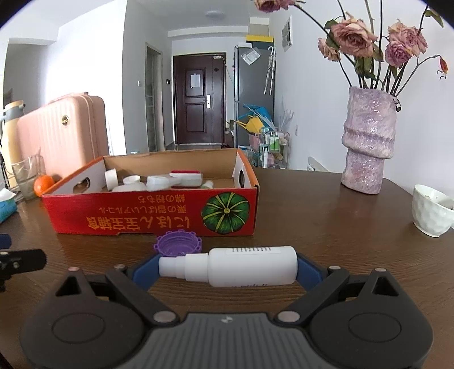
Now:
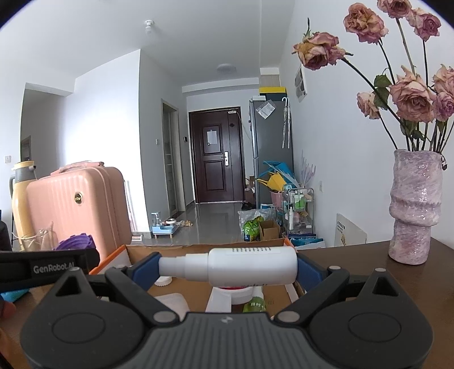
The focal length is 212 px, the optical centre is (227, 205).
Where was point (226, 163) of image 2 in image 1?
[208, 106]
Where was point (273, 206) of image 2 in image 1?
[250, 148]
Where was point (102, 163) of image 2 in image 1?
[87, 93]
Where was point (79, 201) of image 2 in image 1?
[66, 123]
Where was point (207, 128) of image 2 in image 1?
[191, 72]
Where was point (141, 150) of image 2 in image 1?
[123, 92]
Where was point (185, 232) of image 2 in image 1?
hidden
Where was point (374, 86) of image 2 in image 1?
[325, 29]
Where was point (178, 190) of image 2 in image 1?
[157, 131]
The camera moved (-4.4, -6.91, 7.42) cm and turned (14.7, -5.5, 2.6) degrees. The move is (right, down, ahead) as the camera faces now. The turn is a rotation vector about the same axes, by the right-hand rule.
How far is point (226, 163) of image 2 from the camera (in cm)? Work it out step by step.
In image 1: (208, 106)
Lens distortion: too large to triangulate
Depth by eye ≈ 460.5 cm
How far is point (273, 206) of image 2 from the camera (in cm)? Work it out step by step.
In image 1: (250, 148)
Lens distortion: small
Without the rotation = (250, 148) rotated by (-14.7, 5.5, -2.6) degrees = (268, 202)
Disparity in x = 268 - 273 = -5 px, too small to triangulate
Depth by eye ≈ 266.4 cm
